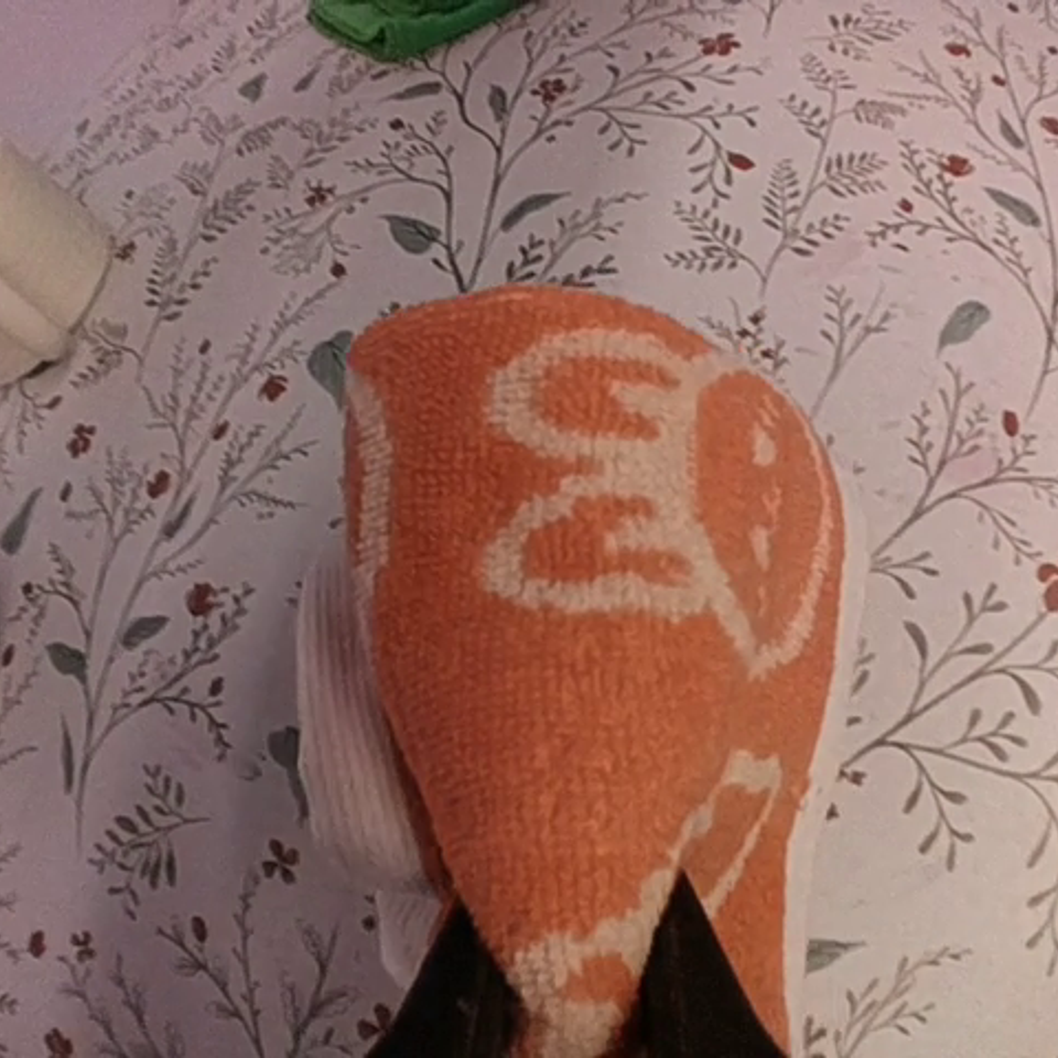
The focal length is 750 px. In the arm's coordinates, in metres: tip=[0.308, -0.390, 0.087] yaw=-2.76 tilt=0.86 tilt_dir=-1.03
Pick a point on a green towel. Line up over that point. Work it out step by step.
Green towel: at (391, 31)
Where the gripper would land: (640, 862)
Gap right in the picture ≈ -0.098 m
Gap up in the picture ≈ 0.337 m
Picture right, in the arm's axes = (cos(yaw), sin(yaw)) = (cos(-2.76), sin(-2.76)) = (-0.928, -0.372)
Picture up, in the arm's axes = (-sin(yaw), cos(yaw)) = (0.372, -0.928)
Move = gap right × picture right + gap up × picture up = -0.098 × (-0.928, -0.372) + 0.337 × (0.372, -0.928) = (0.216, -0.276) m
Goal = tip + move = (0.308, -0.390) + (0.216, -0.276) = (0.524, -0.666) m
Distance to move = √(0.216² + (-0.276)²) = 0.350 m
Lined up to begin with (within 0.02 m)? 0.350 ≥ 0.02, so no
